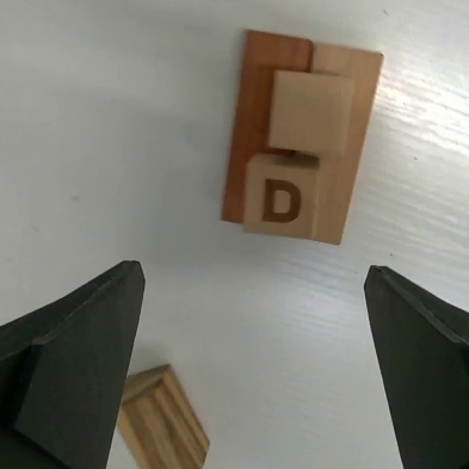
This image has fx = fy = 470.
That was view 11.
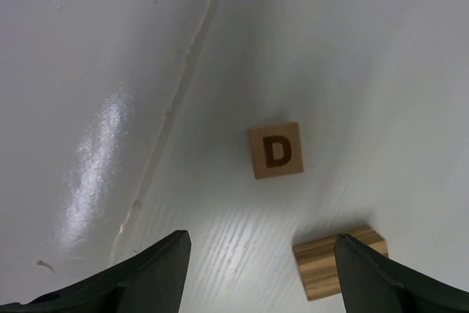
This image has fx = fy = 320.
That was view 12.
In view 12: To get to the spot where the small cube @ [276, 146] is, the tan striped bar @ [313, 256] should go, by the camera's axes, 2.6 centimeters left, 6.9 centimeters up and 2.7 centimeters back.
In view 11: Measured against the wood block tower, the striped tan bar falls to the left in the image.
